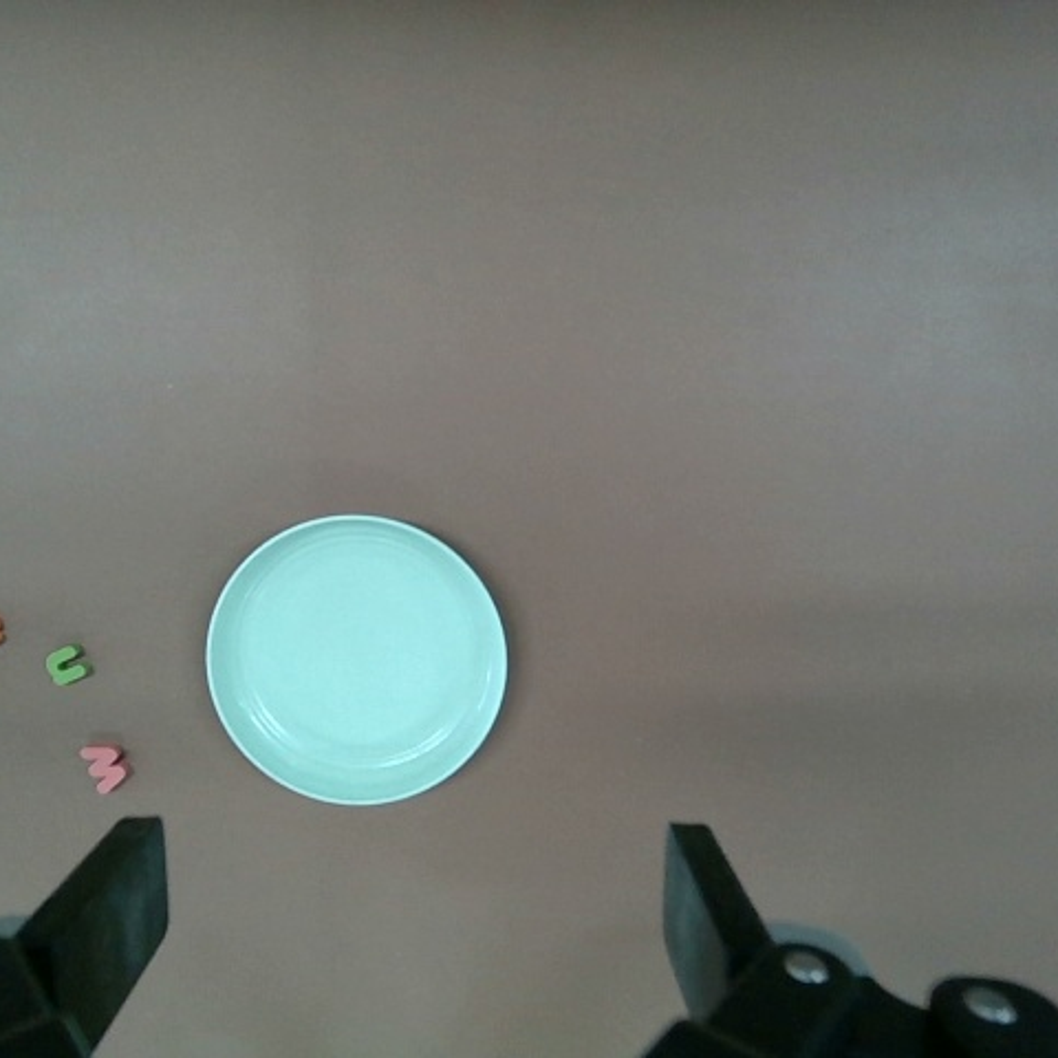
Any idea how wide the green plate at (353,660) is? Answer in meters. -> 0.200 m
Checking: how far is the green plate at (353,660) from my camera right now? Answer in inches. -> 23.0 in
